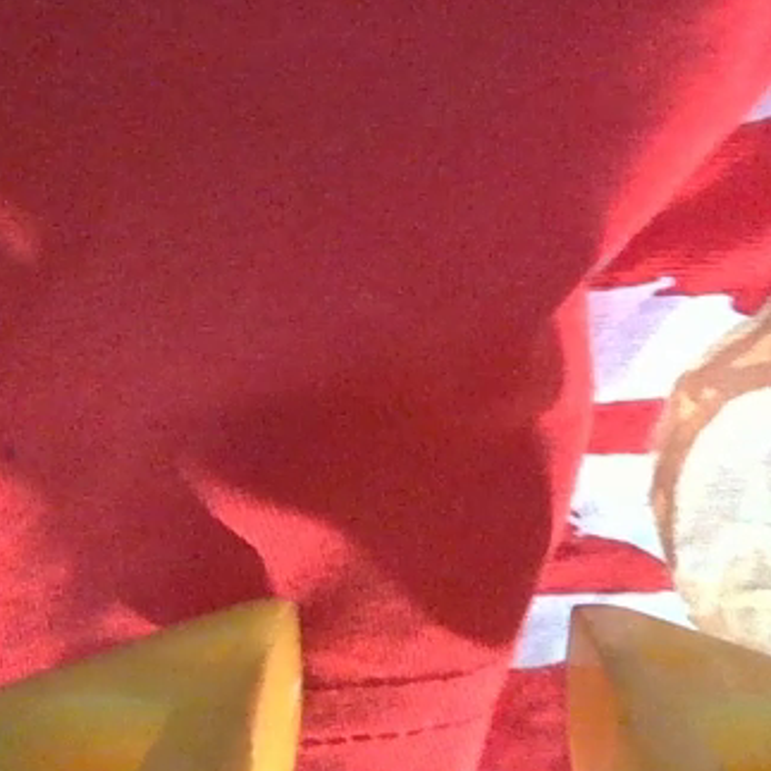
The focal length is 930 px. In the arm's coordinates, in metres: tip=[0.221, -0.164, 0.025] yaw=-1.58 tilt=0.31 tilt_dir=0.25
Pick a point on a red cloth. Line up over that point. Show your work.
Red cloth: pixel (330, 46)
Spot straight below the gripper: (435, 621)
Offset right in the picture ≈ -0.010 m
Offset up in the picture ≈ 0.060 m
Picture right, in the arm's axes = (cos(yaw), sin(yaw)) = (cos(-1.58), sin(-1.58)) = (-0.009, -1.000)
Picture up, in the arm's axes = (-sin(yaw), cos(yaw)) = (1.000, -0.009)
Move = offset right × picture right + offset up × picture up = -0.010 × (-0.009, -1.000) + 0.060 × (1.000, -0.009) = (0.060, 0.009) m
New position = tip + move = (0.221, -0.164) + (0.060, 0.009) = (0.281, -0.155) m
Distance to move = √(0.060² + 0.009²) = 0.061 m
Lined up already (within 0.02 m)? 0.061 ≥ 0.02, so no
